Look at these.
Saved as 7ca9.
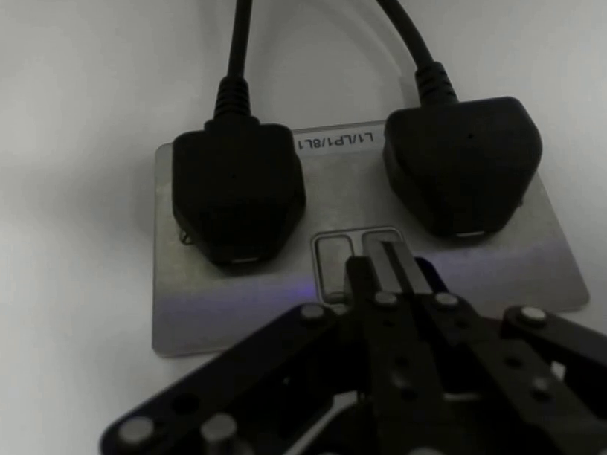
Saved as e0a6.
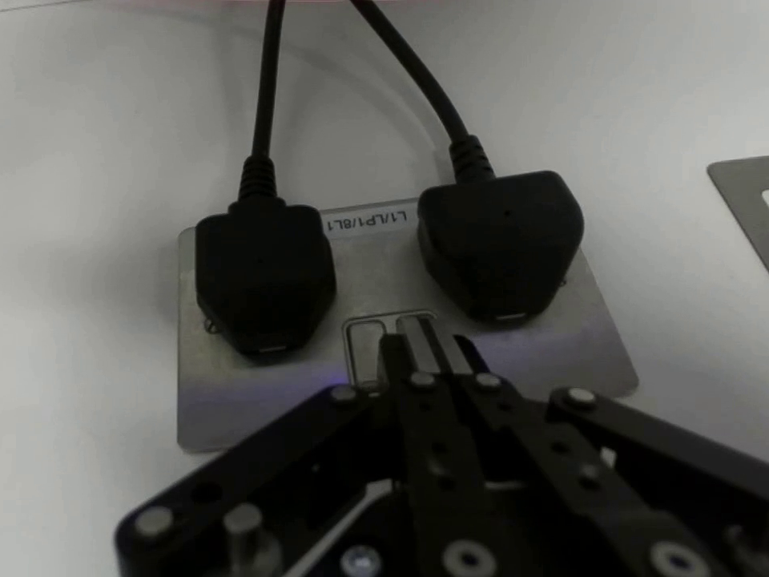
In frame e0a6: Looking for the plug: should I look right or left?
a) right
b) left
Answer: b
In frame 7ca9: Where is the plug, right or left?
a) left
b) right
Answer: b
